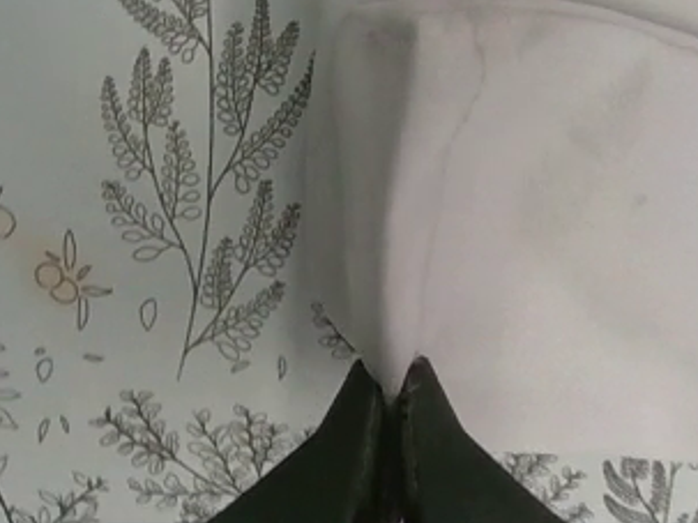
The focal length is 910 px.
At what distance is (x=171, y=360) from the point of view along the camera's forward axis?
0.18m

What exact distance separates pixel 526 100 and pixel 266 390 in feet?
0.25

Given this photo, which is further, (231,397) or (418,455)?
(231,397)

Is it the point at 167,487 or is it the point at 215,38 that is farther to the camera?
the point at 167,487

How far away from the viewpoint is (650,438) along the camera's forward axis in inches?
7.24

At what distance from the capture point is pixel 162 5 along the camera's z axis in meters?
0.15

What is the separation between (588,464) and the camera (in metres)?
0.19

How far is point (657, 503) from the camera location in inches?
7.75

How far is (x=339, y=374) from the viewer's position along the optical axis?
0.587ft

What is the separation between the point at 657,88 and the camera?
154mm

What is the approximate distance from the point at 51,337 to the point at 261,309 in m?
0.04

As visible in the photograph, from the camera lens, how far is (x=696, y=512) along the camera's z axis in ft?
0.65

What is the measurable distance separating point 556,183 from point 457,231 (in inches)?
0.78

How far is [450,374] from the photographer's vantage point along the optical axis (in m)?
0.17

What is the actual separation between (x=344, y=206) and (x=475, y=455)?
0.07m

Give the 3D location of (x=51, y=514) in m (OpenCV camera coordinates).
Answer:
(-0.061, 0.052, 0.191)

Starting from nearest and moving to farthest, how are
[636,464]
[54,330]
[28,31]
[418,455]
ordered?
[418,455], [28,31], [54,330], [636,464]

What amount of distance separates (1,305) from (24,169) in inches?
1.08

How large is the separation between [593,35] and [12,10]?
0.311 feet

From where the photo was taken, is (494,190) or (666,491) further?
(666,491)

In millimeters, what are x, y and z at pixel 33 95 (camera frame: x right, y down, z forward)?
(-52, -27, 153)

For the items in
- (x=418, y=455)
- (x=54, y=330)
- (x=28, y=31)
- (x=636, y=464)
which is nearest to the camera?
(x=418, y=455)

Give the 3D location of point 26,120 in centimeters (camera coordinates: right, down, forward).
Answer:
(-5.4, -2.4, 15.4)
